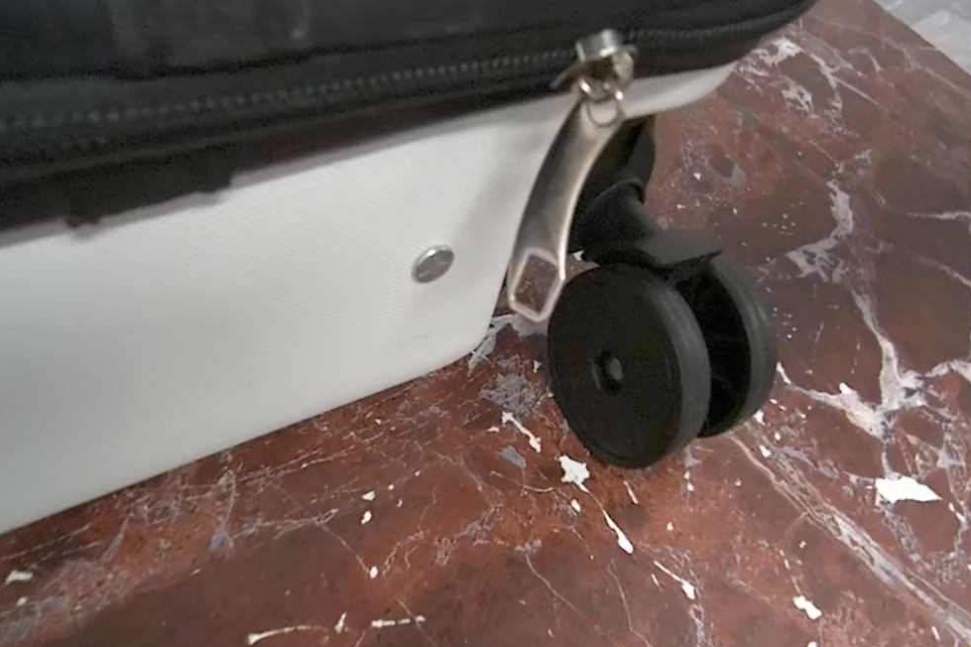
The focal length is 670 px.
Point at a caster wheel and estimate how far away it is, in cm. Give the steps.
Location: (630, 378)
Opposite edges: (594, 269), (661, 458)
Apparent span = √((661 - 594)² + (458 - 269)²) = 201 px
Physical span ≈ 5.4 cm
Distance from the camera = focal length × physical span / apparent span = 670 × 5.4 / 201 = 18.0 cm
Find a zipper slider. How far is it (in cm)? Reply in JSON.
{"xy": [597, 76], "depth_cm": 11.4}
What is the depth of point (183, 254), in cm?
10.8
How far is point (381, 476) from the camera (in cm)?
19.3
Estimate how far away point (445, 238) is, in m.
0.14
